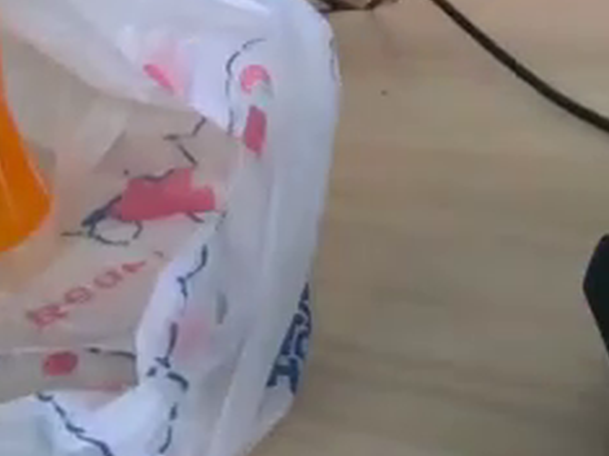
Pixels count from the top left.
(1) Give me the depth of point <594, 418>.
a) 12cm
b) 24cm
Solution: b)
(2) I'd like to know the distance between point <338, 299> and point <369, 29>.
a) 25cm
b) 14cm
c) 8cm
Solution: a)
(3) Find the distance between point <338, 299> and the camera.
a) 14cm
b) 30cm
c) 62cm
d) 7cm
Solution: b)
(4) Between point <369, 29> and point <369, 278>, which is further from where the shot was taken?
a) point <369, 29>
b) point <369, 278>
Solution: a)
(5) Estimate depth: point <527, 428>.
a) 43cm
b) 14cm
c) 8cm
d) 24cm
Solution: d)
